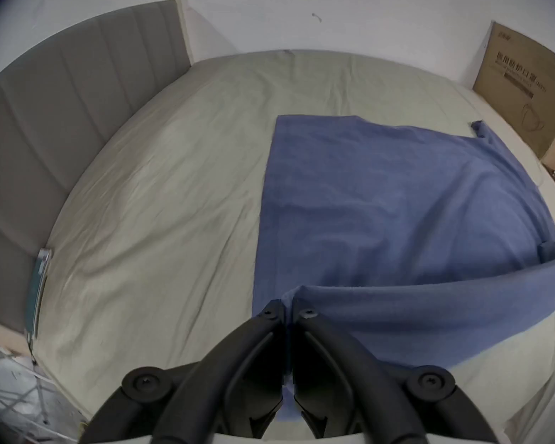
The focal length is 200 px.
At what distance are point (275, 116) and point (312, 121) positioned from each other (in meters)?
0.068

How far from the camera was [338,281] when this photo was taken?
170mm

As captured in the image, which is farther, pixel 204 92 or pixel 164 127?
pixel 204 92

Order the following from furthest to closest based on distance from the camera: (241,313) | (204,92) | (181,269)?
(204,92), (181,269), (241,313)

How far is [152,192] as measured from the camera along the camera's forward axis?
24.9cm

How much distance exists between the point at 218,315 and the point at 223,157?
0.684ft

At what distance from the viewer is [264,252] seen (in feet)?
0.627

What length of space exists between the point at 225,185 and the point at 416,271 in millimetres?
237

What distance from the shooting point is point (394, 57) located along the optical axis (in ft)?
2.013

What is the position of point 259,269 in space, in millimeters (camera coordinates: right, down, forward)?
(-17, 44, 182)

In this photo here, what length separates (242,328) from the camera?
8.0 centimetres

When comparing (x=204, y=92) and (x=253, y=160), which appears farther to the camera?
(x=204, y=92)

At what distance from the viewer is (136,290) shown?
6.93 inches

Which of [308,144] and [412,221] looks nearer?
[412,221]

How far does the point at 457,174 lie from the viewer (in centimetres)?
23.4

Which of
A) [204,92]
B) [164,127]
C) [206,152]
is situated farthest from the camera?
[204,92]

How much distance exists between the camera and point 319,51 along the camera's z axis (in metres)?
0.634

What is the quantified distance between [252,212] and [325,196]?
8.4cm

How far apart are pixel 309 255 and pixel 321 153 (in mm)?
151

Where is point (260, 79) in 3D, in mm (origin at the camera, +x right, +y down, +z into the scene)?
(-49, -373, 443)

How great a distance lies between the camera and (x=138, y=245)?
206 millimetres

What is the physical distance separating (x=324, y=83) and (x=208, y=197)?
0.401m

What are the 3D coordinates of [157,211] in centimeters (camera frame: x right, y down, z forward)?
(-15.5, -1.3, 23.1)
